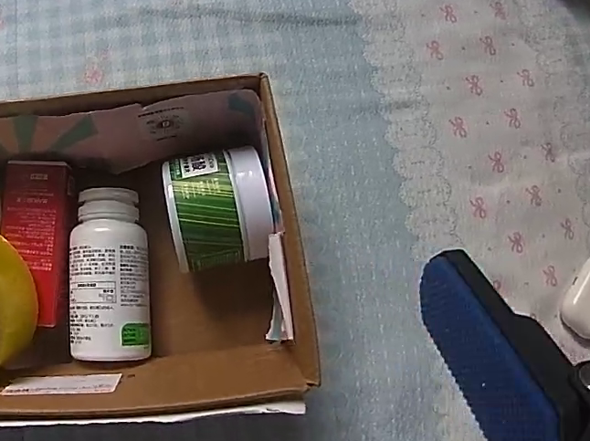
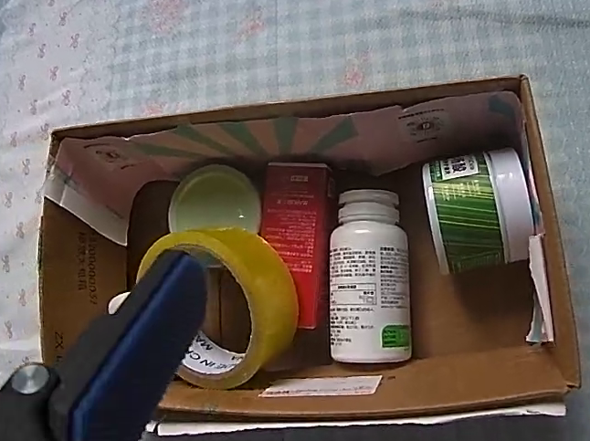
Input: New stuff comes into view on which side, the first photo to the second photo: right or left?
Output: Left
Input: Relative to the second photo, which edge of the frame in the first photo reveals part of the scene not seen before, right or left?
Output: Right
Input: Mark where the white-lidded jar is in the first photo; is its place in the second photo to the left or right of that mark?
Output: Right
